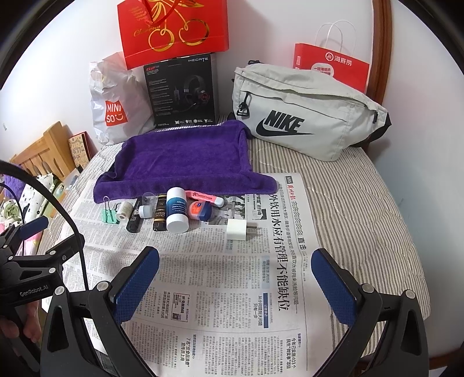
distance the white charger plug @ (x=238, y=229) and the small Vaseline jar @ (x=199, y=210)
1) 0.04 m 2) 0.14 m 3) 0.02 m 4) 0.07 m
4
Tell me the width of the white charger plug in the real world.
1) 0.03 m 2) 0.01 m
1
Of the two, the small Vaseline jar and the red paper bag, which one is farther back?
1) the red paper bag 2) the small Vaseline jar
1
